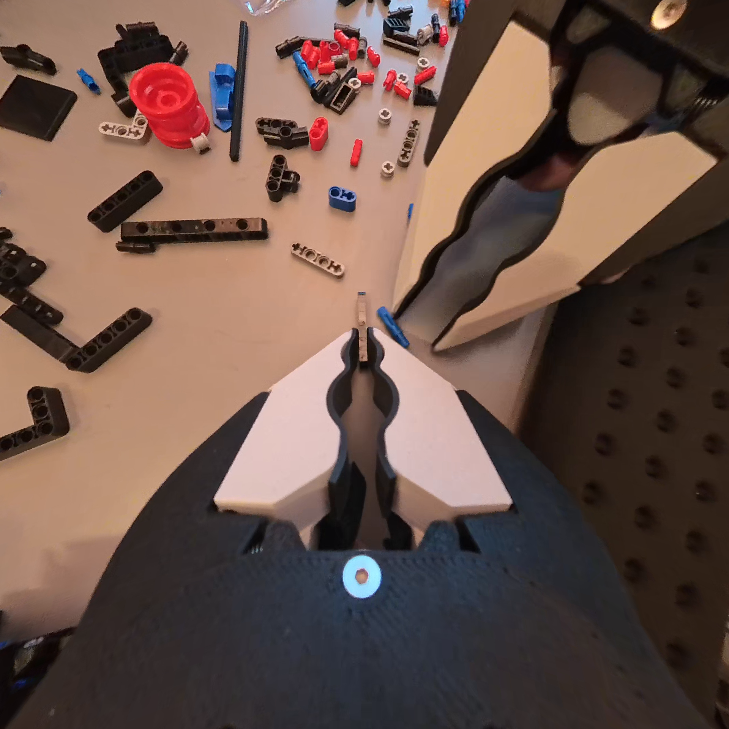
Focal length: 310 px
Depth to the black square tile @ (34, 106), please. ~16 centimeters
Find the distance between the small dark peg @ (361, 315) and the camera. ~15 centimeters
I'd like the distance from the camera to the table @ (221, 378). ~15 centimeters
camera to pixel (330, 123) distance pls ~18 centimeters
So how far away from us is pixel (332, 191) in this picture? ~16 centimeters
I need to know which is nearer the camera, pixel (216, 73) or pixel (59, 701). pixel (59, 701)
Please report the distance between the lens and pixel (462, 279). ~17 centimeters
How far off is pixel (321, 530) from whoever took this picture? ~14 centimeters
